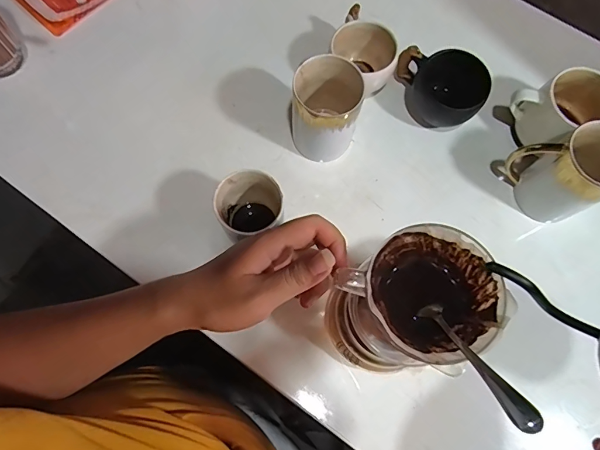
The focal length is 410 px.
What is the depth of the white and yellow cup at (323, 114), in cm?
45.1
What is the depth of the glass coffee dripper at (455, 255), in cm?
31.9
